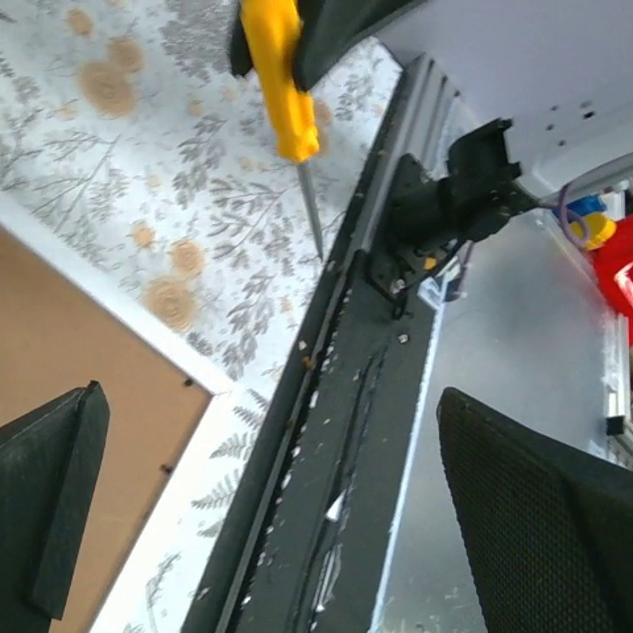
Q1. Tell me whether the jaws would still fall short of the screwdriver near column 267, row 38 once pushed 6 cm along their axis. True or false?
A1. True.

